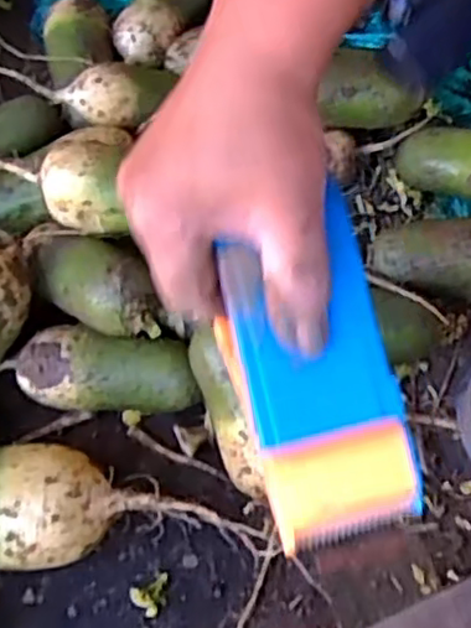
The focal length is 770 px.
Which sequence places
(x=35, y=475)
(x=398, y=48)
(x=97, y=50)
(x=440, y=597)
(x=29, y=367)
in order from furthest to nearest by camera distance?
1. (x=97, y=50)
2. (x=29, y=367)
3. (x=35, y=475)
4. (x=440, y=597)
5. (x=398, y=48)

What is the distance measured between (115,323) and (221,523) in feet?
0.510

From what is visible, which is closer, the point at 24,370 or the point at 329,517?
the point at 329,517

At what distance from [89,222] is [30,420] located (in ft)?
0.529

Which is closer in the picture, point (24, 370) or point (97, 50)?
point (24, 370)

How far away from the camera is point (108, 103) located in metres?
0.640

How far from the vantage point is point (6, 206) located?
0.631 metres

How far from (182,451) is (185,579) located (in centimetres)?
8.9

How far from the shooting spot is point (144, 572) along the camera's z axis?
0.571 metres

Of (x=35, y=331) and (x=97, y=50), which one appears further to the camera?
(x=97, y=50)

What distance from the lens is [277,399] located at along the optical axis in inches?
12.28

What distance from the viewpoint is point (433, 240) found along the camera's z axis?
1.998 ft

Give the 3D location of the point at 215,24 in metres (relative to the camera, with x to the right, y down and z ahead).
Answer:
(-0.008, -0.114, 0.294)

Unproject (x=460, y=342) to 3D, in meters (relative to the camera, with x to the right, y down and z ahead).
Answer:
(0.187, 0.023, 0.641)

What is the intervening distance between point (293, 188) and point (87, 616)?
0.390 m

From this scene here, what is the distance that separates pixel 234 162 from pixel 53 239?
0.334 metres

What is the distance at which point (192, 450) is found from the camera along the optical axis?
1.961 feet

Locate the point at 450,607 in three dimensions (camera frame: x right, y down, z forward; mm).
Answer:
(124, 168, 463)

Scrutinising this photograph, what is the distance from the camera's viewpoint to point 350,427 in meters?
0.315

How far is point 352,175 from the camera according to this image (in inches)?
26.84

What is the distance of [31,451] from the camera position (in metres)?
0.536

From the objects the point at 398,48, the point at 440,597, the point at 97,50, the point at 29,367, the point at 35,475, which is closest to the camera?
the point at 398,48

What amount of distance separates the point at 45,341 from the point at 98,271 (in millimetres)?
69
